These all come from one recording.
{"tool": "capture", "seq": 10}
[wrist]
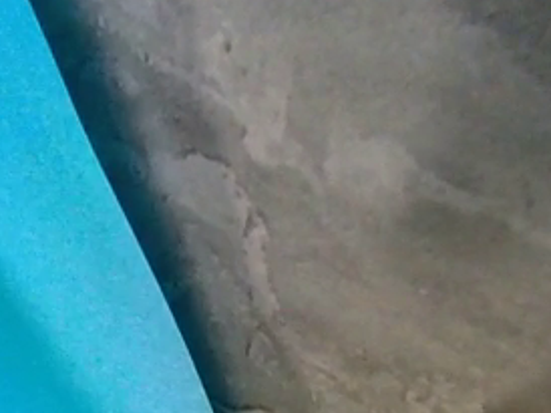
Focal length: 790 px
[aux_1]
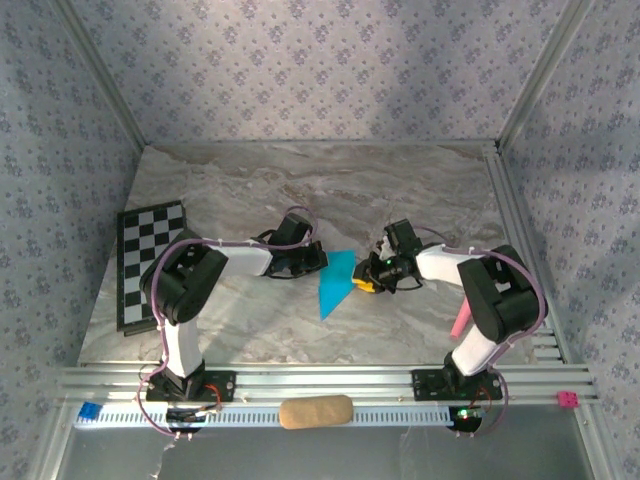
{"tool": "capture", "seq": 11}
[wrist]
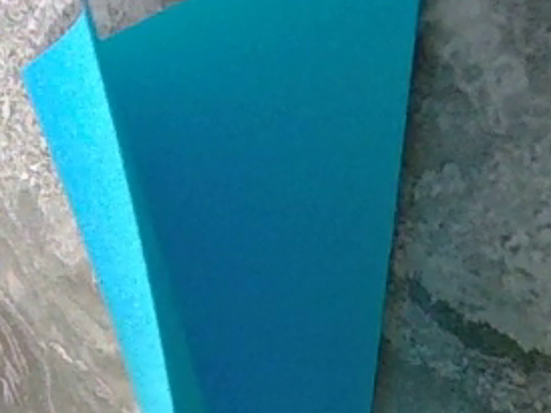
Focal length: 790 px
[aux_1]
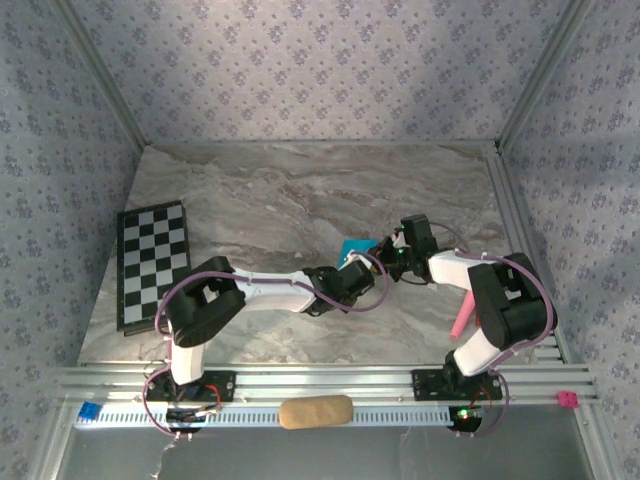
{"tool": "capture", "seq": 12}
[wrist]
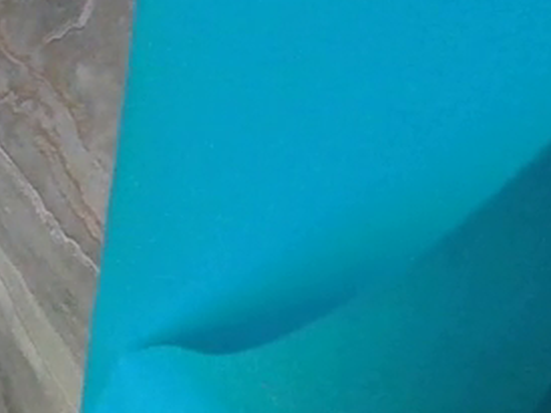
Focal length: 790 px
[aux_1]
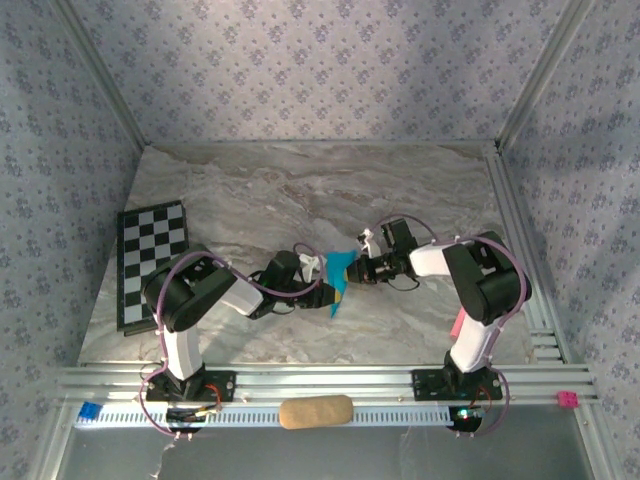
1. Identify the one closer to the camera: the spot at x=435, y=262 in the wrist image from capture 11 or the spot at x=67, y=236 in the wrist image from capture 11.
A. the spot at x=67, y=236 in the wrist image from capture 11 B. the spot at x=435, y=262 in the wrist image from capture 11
B
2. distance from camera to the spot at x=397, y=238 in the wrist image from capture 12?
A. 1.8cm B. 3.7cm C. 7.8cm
C
